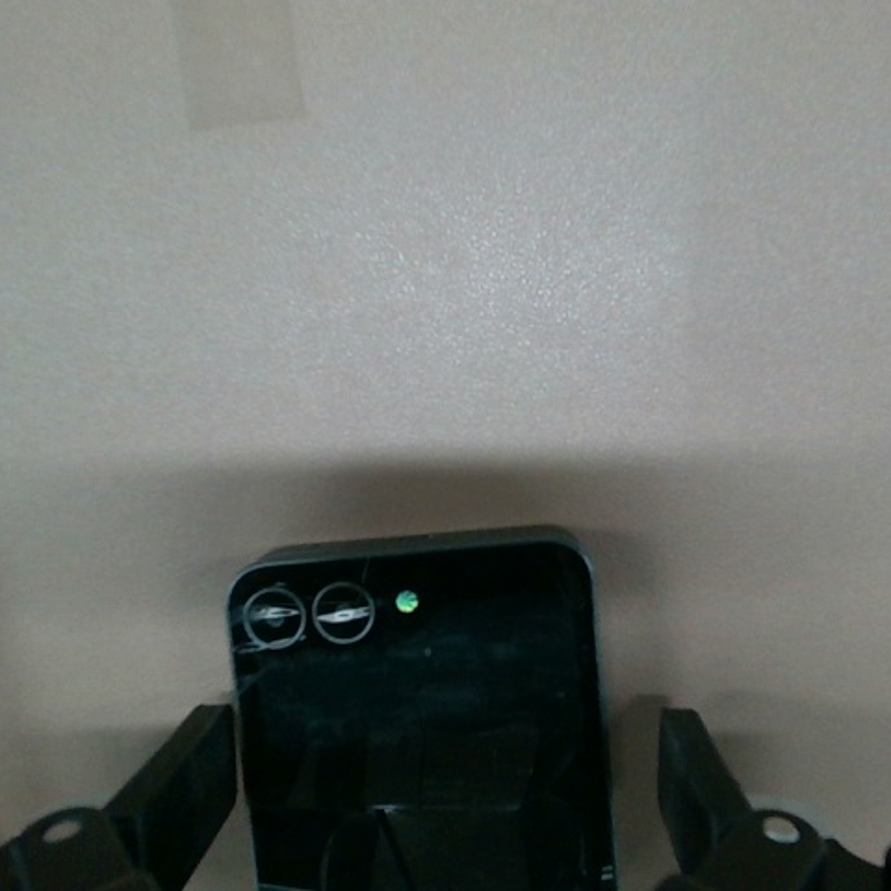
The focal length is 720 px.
The phone sideways from the fingers: how far (cm)?
Answer:
left by 0.3 cm
How far is the phone from where the picture was taken?
A) 6.5 cm
B) 13.7 cm
C) 3.1 cm
Answer:
B
